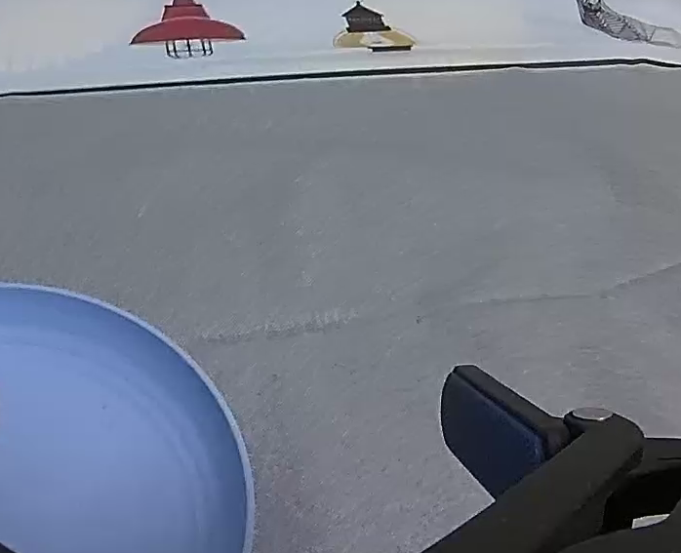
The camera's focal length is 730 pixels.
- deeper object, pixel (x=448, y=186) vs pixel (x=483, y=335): pixel (x=448, y=186)
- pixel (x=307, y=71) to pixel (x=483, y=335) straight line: 228 mm
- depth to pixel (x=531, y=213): 396 mm
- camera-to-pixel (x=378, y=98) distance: 455 mm
